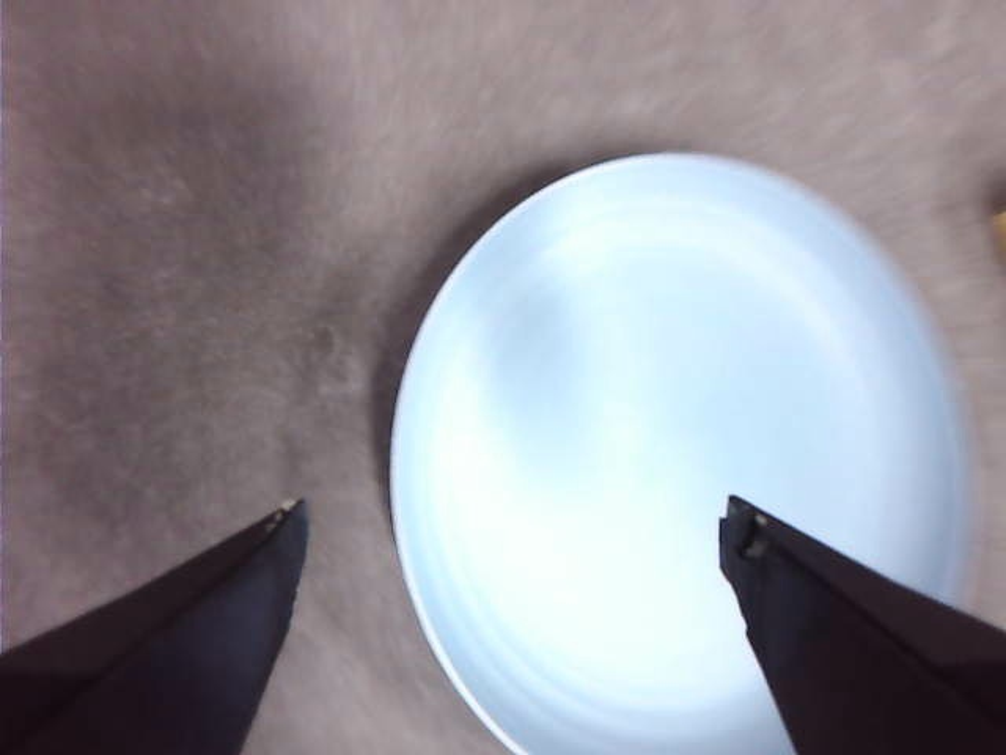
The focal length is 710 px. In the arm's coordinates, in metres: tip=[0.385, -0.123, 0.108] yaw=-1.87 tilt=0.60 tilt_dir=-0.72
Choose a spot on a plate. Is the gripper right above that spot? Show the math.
Plate: pixel (671, 334)
Spot straight below the gripper: (438, 519)
Gap right in the image ≈ 0.083 m
Gap up in the image ≈ 0.063 m
Image right, in the arm's axes = (cos(yaw), sin(yaw)) = (cos(-1.87), sin(-1.87)) = (-0.295, -0.956)
Image up, in the arm's axes = (-sin(yaw), cos(yaw)) = (0.956, -0.295)
Move = gap right * image right + gap up * image up = 0.083 * (-0.295, -0.956) + 0.063 * (0.956, -0.295) = (0.036, -0.098) m
New position = tip + move = (0.385, -0.123) + (0.036, -0.098) = (0.421, -0.221) m
Distance to move = sqrt(0.036^2 + (-0.098)^2) = 0.104 m
Lined up (within 0.02 m)? 0.104 >= 0.02, so no
